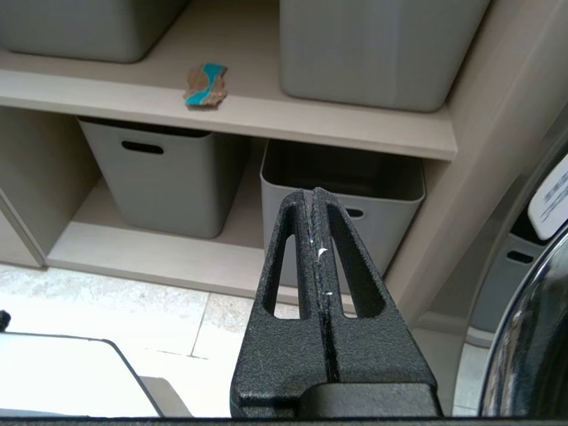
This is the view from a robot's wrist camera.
* **range offset the surface at (93, 289) behind the surface at (143, 161) (inches):** 4
* **range offset the surface at (31, 166) behind the surface at (243, 81) (inches):** 6
* **range offset the surface at (273, 53) behind the surface at (483, 44) (inches):** 8
* **the surface at (243, 81) distance from the surface at (273, 53) (inches):** 4
* **camera depth of the surface at (48, 366) (inches):** 19
